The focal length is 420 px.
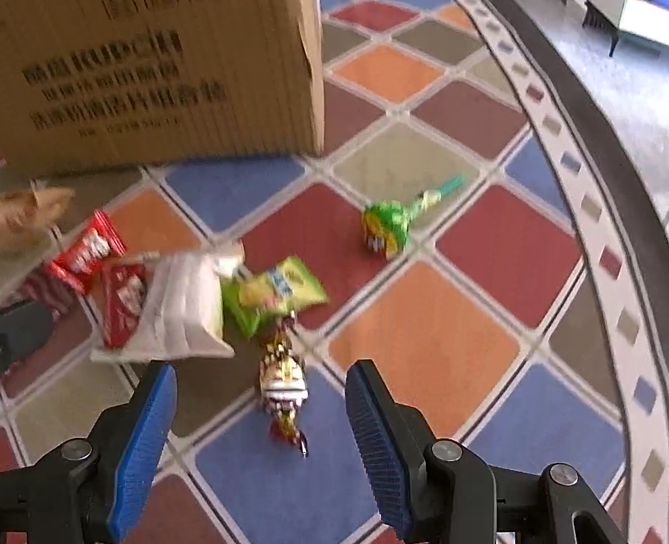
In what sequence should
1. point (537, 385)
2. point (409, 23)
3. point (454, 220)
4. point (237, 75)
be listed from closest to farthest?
point (537, 385), point (237, 75), point (454, 220), point (409, 23)

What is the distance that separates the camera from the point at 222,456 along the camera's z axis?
15.6 cm

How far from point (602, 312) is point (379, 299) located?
11.8 cm

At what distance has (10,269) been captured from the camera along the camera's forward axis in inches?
8.18

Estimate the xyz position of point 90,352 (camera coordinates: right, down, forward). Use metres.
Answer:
(-0.119, 0.042, 0.180)

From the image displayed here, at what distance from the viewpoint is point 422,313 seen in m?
0.187

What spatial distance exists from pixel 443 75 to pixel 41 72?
0.271 meters

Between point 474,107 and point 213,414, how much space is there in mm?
247

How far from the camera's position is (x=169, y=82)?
0.187 meters

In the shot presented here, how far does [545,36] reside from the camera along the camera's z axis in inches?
12.53

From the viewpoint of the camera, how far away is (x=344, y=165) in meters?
0.237

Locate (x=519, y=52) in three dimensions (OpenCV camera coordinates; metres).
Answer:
(0.169, -0.184, 0.304)

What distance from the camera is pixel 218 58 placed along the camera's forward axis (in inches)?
6.99

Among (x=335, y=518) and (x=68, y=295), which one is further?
(x=68, y=295)

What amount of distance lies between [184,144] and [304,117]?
0.074 m

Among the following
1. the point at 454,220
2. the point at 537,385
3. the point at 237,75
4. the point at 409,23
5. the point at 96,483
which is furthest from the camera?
the point at 409,23

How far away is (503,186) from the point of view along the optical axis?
0.737 feet

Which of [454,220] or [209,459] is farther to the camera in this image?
[454,220]

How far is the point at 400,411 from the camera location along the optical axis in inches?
3.72

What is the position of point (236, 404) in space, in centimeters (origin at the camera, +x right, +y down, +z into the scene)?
(-4.0, 5.6, 16.8)

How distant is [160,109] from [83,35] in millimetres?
62

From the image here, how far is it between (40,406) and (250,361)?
11.2cm

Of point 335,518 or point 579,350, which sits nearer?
point 335,518
